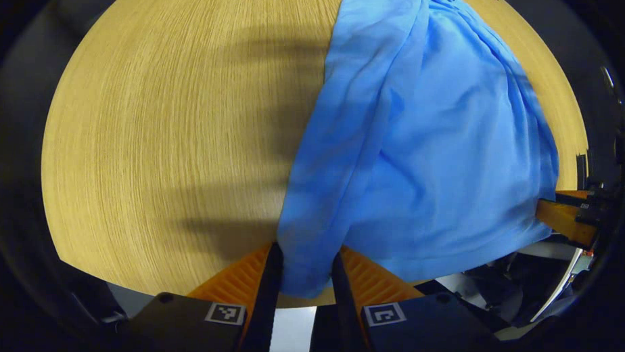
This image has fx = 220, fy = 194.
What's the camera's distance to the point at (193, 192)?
12.9 cm
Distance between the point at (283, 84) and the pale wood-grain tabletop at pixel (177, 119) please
8.2 cm
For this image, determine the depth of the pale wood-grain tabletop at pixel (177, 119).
12.9 cm
